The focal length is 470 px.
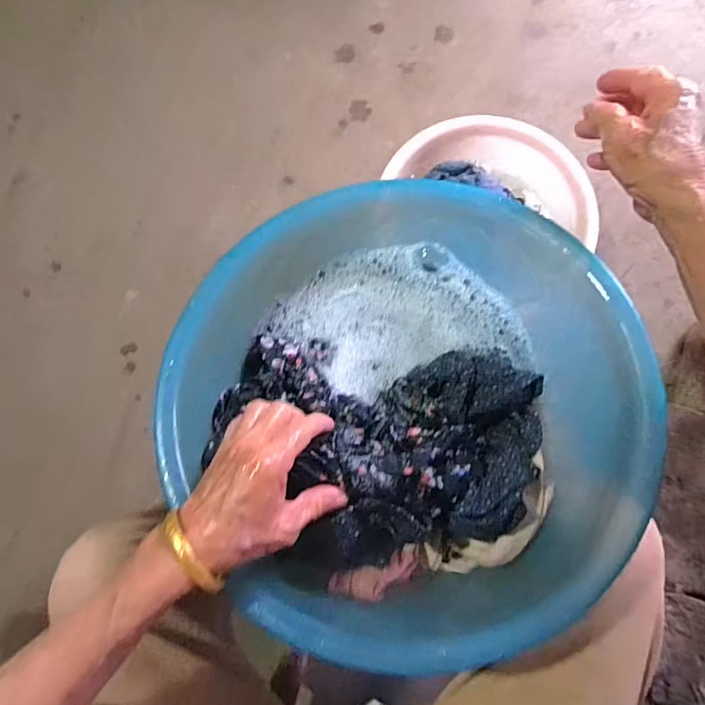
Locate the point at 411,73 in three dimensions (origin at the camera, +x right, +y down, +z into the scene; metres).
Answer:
(0.123, -0.584, 0.981)

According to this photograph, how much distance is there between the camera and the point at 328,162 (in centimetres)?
94.0

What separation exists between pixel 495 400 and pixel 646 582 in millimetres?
182

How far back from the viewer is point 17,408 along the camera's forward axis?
91.4 centimetres

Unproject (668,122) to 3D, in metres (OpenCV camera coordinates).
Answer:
(0.204, -0.149, 0.303)

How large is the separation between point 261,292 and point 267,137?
0.60 meters

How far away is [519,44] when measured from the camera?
1.00m

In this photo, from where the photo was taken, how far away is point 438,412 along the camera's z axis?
0.42 m

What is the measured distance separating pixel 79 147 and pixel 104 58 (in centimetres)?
23.1

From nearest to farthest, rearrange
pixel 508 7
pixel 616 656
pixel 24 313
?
pixel 616 656 < pixel 24 313 < pixel 508 7

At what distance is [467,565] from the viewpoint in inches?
15.81

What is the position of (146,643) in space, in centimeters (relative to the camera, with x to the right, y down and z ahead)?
(-18.1, 25.6, 41.2)

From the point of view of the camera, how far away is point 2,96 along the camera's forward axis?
38.06 inches

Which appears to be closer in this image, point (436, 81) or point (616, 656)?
point (616, 656)

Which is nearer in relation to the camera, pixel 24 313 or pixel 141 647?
pixel 141 647

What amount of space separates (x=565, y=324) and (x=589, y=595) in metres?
0.23

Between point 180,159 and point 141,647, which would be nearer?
point 141,647

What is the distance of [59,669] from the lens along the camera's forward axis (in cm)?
26.5

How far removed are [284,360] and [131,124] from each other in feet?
2.63

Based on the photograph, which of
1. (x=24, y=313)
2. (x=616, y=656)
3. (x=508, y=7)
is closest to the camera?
(x=616, y=656)

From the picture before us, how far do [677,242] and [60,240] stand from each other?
1.01 meters

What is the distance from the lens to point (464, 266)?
0.49 m

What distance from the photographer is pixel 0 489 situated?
919mm
